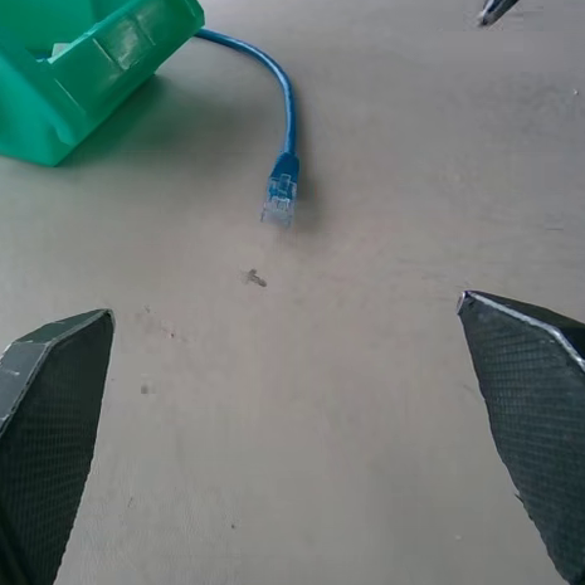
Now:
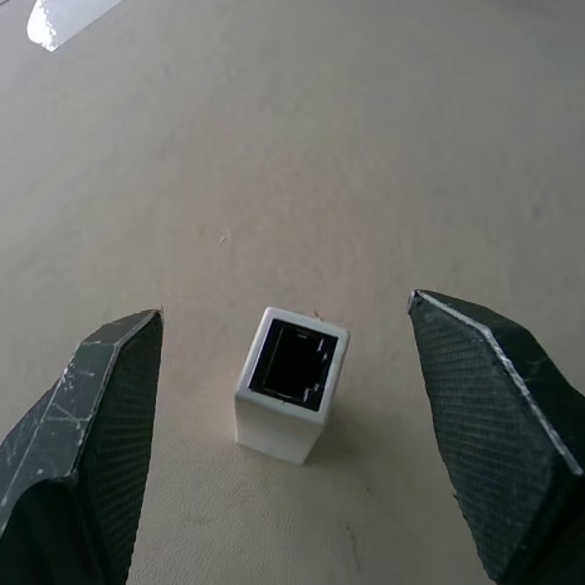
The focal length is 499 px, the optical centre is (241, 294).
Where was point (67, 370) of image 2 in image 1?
on the gripper
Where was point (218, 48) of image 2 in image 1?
out of view
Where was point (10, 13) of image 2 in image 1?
out of view
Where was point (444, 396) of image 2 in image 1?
on the gripper
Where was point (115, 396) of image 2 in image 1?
on the gripper
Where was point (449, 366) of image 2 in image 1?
on the gripper
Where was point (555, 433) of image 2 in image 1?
on the gripper
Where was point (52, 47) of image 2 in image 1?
out of view
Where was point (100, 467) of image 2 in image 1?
on the gripper
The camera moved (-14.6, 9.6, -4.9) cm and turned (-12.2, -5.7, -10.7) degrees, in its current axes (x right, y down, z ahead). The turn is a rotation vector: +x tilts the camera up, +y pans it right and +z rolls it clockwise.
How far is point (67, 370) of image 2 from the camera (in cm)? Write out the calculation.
Match in image 1: it moves with the camera, so can't triangulate
Depth ≈ 7.2 cm
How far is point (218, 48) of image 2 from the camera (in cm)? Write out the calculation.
Match in image 1: out of view, so can't triangulate
Depth ≈ 19.0 cm
